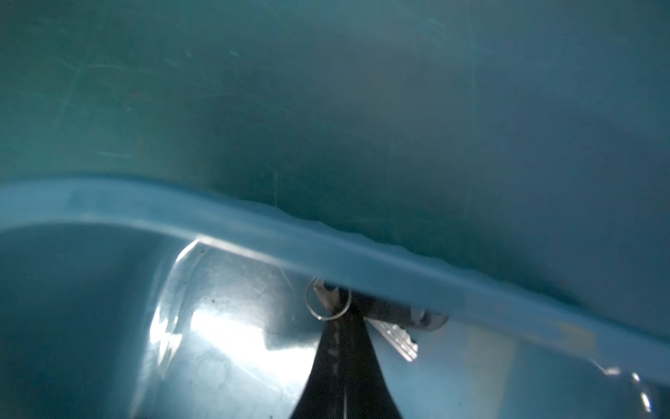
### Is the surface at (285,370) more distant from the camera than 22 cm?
no

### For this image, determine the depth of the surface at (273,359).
10.0 cm

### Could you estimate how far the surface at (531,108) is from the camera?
10.0 cm

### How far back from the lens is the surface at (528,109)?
10.0 cm

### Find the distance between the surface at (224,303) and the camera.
9.8 cm

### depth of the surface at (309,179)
9.8 cm

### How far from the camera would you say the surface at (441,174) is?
10.0 cm

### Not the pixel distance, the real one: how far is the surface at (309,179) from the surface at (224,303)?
6.0 cm

